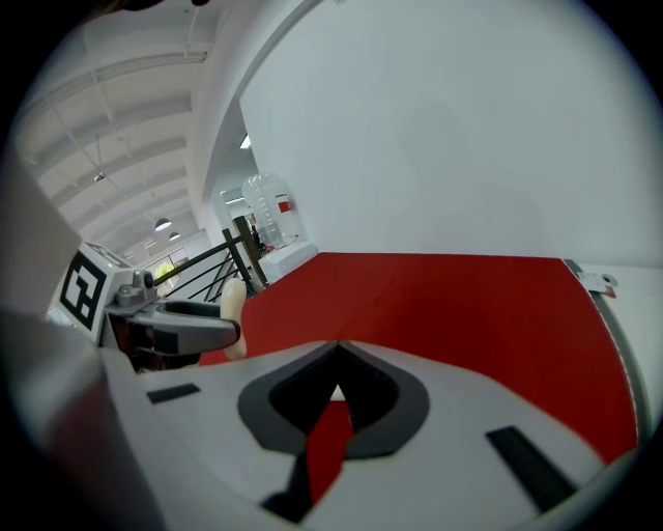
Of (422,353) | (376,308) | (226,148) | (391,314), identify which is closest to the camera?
(422,353)

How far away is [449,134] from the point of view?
344mm

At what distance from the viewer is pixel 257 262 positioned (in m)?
2.268

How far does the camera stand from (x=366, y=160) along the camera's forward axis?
1.857 ft

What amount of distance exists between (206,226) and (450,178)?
6.625 m

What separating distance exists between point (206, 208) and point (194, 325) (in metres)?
5.840

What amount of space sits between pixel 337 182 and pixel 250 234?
193.8 cm

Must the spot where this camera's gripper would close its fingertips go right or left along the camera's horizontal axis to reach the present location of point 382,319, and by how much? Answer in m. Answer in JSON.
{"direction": "right", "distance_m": 0.127}

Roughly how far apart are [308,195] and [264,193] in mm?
252

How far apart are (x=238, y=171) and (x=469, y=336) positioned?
229.35 inches

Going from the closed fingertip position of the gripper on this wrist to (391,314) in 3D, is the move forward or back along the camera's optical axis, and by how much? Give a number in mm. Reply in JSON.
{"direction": "forward", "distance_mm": 261}

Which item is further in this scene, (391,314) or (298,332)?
(298,332)

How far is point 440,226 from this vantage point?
1.654ft

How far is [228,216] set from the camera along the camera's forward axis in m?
4.092

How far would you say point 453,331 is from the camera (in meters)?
0.262

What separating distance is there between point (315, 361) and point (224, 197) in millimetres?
5518

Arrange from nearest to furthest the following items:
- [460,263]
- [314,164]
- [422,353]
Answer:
[422,353] < [460,263] < [314,164]

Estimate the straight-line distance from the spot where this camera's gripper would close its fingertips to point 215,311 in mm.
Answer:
156

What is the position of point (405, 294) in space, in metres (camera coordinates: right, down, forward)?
(0.204, 0.087, 0.416)

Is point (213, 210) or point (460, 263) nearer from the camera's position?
point (460, 263)

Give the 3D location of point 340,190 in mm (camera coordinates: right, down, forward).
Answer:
(33, -350, 713)

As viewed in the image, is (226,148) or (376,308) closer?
(376,308)

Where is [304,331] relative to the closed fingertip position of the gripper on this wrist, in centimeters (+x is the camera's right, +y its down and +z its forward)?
(-7.3, 13.4, 29.9)

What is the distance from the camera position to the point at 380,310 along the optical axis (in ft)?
1.286

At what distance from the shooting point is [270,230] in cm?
88.8

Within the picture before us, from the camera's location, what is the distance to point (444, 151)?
382mm

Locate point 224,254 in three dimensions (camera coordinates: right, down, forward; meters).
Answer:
(-2.397, -0.187, 3.038)
